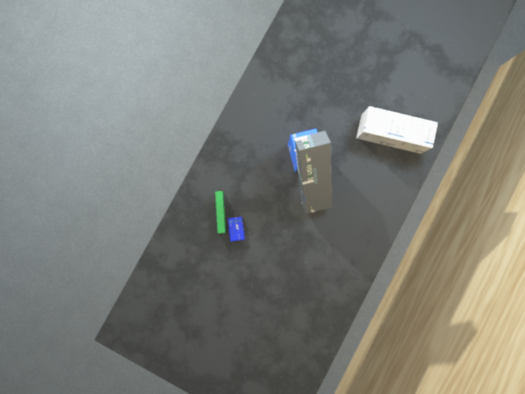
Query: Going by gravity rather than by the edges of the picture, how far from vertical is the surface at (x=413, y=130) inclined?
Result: 90°
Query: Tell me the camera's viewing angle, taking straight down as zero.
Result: 4°
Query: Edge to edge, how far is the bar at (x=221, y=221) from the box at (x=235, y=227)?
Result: 0.8 cm
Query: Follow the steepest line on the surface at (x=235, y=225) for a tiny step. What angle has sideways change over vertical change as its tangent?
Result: 90°
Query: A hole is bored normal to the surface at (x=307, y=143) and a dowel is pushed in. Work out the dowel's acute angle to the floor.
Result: 53°
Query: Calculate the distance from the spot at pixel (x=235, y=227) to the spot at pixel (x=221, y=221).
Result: 3.7 cm
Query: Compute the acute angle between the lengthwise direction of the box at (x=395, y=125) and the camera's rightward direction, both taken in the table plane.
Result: 14°
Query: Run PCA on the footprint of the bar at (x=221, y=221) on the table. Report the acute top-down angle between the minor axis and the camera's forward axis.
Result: 86°
